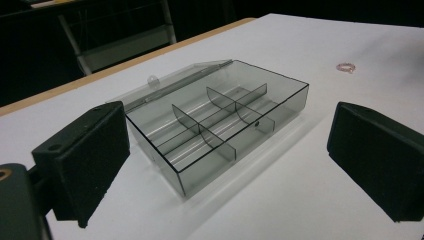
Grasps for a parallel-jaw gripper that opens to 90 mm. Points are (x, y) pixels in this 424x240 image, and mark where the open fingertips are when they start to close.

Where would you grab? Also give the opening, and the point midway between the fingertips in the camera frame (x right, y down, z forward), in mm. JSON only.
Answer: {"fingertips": [[208, 107], [228, 93]], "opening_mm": 40, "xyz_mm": [9, -28, 307]}

